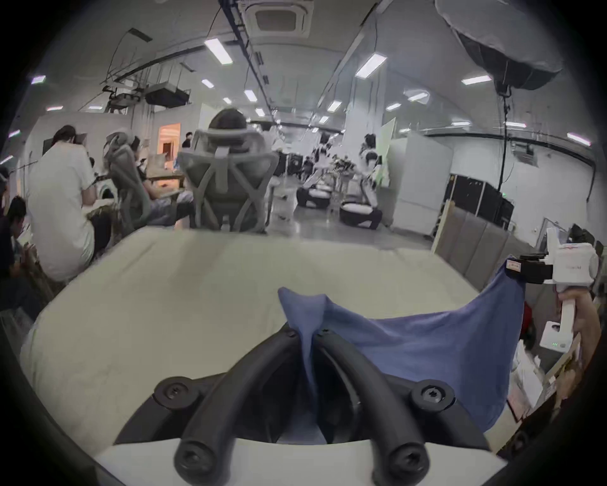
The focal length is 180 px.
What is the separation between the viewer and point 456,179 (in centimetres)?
307.6

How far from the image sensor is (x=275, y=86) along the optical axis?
17.057 ft

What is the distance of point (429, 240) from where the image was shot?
283.5 cm

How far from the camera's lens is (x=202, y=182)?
0.78 meters

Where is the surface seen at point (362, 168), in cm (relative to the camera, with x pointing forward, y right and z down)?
(254.7, 89.9, -115.8)

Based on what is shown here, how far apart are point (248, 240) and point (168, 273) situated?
16.86 inches

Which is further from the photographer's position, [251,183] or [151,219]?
[151,219]

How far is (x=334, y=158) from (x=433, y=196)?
1.97m

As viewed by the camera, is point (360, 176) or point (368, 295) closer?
point (368, 295)

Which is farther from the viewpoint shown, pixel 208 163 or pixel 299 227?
pixel 299 227

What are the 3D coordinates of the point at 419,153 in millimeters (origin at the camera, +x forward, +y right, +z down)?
(2380, 1933, -1504)

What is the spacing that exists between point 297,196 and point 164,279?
3.26 meters

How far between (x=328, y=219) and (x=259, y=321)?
2712 mm

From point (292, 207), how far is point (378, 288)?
2992mm

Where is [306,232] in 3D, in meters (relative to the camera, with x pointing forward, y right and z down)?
(2.384, 0.032, -0.148)

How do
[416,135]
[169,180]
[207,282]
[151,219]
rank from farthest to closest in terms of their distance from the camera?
[416,135] > [169,180] > [151,219] > [207,282]

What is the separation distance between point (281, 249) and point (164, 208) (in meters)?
0.97

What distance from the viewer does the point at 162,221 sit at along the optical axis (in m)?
1.05

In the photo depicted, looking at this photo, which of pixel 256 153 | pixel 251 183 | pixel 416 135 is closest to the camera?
pixel 256 153

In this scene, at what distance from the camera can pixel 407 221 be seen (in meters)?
2.92

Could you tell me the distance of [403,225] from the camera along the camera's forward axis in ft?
9.69

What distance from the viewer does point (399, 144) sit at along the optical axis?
8.831 feet

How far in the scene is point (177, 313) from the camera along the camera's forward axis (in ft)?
1.34
